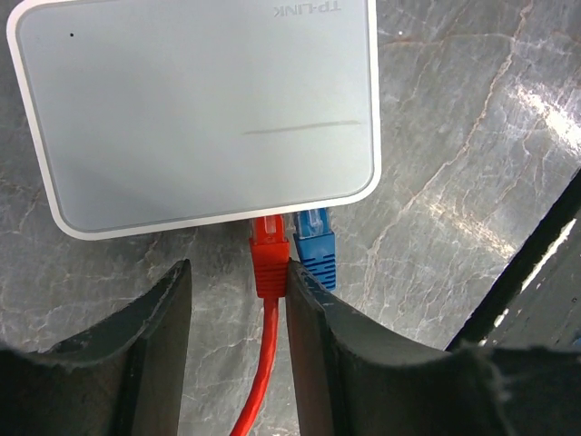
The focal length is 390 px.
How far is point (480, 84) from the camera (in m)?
0.165
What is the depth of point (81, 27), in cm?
10.6
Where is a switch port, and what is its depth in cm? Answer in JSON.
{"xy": [267, 211], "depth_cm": 12.5}
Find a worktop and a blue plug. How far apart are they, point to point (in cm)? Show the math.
Worktop: pixel (443, 136), depth ≈ 16.8 cm
Blue plug: pixel (315, 247), depth ≈ 14.4 cm
Offset in the image plane ≈ 7.5 cm
Depth offset = 16.8 − 14.4 = 2.4 cm
Distance = √(offset in the image plane² + depth offset²) = √(7.5² + 2.4²) = 7.9 cm
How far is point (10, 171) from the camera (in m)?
0.135
